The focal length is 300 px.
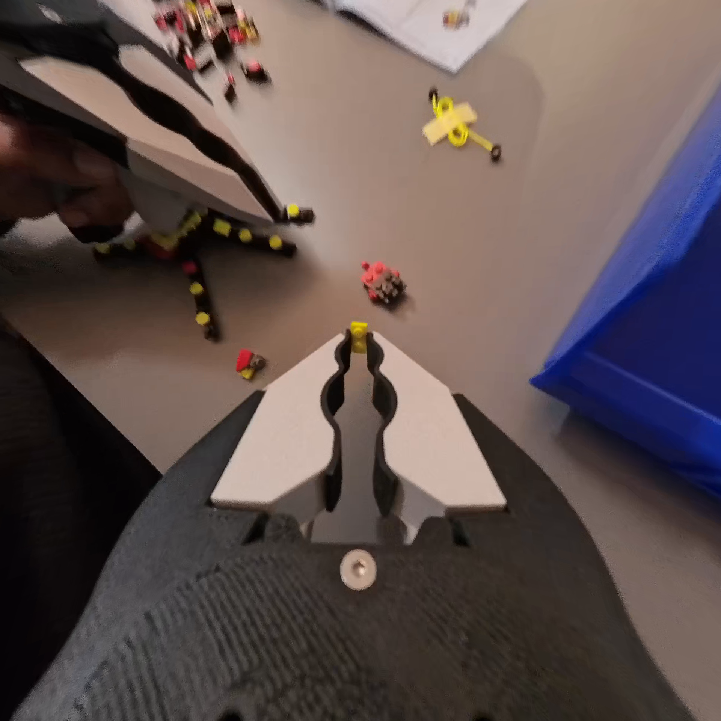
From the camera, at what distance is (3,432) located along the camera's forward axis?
0.171 metres

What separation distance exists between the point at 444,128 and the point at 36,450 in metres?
0.328

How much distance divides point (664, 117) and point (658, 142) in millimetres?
18

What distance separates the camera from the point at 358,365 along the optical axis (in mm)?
181

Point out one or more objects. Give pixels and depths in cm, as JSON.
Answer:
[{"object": "grey bench", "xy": [390, 187], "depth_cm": 20.4}, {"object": "small yellow plastic lego plate", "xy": [359, 336], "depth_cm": 14.3}]

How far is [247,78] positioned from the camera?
0.248 metres

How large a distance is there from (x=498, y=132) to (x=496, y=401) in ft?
0.576

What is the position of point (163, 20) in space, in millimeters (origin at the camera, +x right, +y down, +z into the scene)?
(-182, -314, 279)

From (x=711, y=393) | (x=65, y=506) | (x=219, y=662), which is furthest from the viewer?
(x=65, y=506)

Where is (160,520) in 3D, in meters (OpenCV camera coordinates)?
(-0.040, 0.032, 0.060)

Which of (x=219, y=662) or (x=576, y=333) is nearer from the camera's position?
(x=219, y=662)

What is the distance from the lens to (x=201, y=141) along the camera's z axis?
0.155 metres

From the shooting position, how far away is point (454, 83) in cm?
21.3

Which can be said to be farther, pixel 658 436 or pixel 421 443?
pixel 658 436

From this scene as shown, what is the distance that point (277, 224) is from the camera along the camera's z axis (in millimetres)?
214

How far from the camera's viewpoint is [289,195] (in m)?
0.218

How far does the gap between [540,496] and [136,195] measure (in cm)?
21.7

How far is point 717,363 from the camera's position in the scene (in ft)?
0.484
